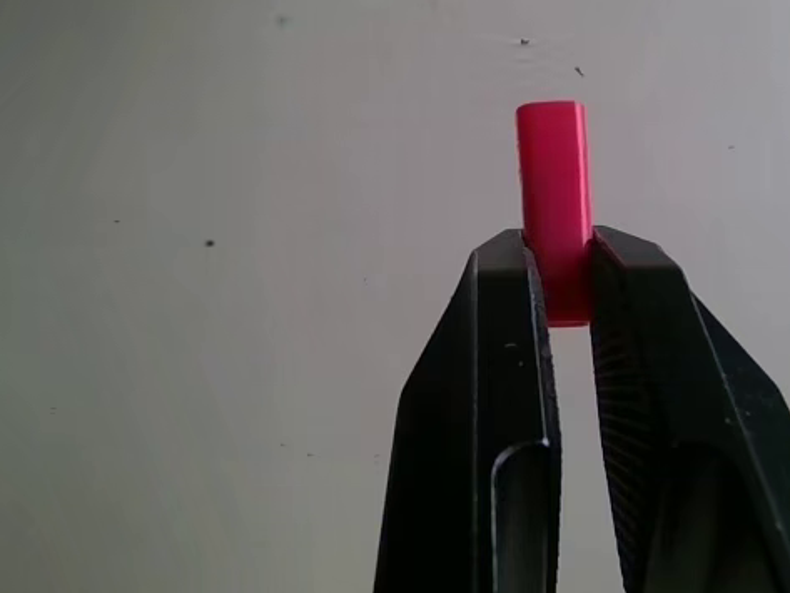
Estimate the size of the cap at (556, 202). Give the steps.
Real size ≈ 3.3 cm
Edge pixels: (549, 103), (565, 326)
Apparent size = sqrt((565 - 549)^2 + (326 - 103)^2) = 224 px
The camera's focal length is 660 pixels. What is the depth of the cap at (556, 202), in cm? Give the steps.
Distance = focal length * real size / apparent size = 660 * 3.3 / 224 = 9.7 cm
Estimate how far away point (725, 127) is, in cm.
22.0
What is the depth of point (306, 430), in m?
0.151
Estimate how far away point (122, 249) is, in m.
0.168
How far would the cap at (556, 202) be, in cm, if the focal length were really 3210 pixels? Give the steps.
Distance = focal length * real size / apparent size = 3210 * 3.3 / 224 = 47.3 cm
